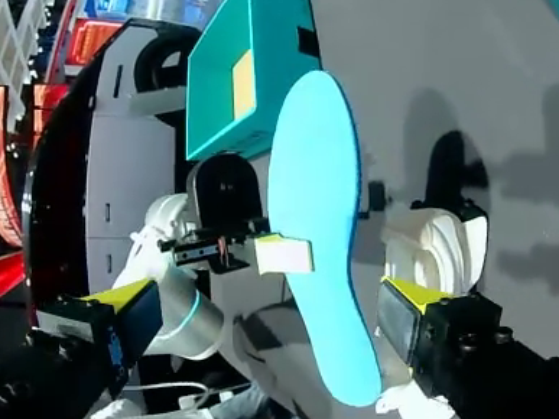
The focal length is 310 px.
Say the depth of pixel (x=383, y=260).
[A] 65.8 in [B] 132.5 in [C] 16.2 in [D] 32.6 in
C

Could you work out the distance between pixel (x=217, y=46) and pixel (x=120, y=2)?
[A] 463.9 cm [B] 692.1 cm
B

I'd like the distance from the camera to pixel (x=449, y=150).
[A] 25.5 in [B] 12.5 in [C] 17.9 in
B

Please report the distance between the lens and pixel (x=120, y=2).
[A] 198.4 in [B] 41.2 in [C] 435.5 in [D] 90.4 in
A

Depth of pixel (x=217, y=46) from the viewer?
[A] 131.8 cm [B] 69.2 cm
B

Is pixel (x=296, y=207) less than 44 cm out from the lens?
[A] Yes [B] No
A

